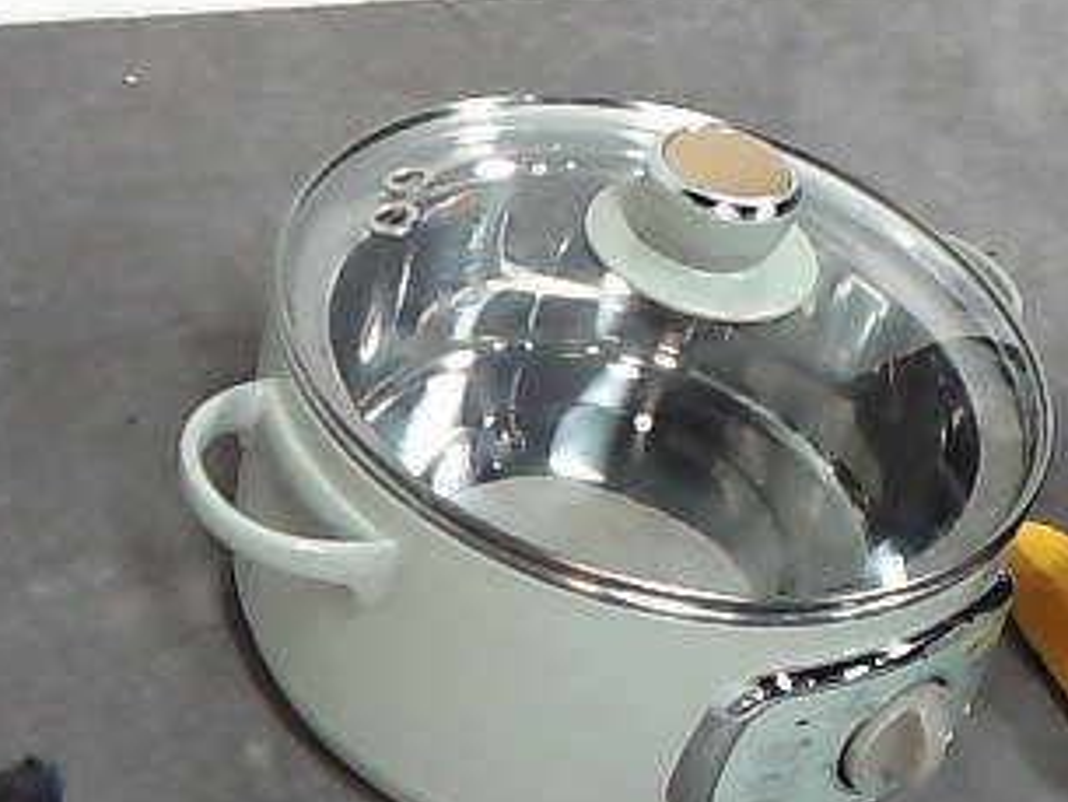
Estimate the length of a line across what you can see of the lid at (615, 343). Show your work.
Physical size ≈ 23.2 cm
Edges: (293, 222), (1030, 499)
Size in the image = √((1030 − 293)² + (499 − 222)²) = 787 px
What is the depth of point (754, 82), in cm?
89.5
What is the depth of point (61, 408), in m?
0.593
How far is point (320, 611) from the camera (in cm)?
44.5
